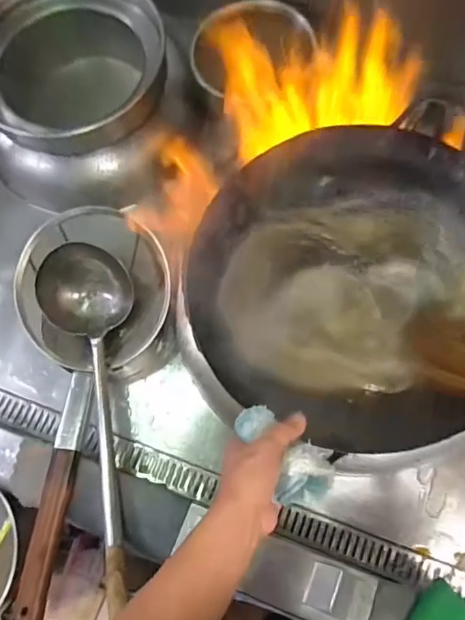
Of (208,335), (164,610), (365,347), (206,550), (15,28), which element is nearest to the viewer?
(164,610)

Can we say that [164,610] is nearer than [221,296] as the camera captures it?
Yes

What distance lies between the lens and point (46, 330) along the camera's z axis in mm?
731

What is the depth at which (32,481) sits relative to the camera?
642mm

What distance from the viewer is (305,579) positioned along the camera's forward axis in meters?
0.553

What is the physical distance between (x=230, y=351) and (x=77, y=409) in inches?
9.89

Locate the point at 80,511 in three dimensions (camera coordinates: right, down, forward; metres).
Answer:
(-0.203, 0.272, 0.613)

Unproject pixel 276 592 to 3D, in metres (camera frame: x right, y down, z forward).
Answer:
(0.054, 0.346, 0.545)

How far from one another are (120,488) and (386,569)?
1.262ft

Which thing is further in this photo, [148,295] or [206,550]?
[148,295]

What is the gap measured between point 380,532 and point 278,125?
62.4cm

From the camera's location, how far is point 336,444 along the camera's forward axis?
1.968 ft

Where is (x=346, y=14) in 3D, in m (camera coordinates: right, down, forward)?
(0.140, -0.356, 0.634)

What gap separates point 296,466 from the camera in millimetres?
457

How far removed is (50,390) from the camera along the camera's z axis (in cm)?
74.0

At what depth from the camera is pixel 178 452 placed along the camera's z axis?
28.37 inches

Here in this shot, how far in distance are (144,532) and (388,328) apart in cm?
43.9

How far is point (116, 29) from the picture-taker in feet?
2.955

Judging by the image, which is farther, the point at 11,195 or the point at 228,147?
the point at 11,195

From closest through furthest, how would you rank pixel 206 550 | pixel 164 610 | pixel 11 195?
pixel 164 610
pixel 206 550
pixel 11 195

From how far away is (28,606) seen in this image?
0.543 meters

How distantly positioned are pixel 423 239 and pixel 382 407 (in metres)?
0.261

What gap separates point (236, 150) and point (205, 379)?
1.052 ft
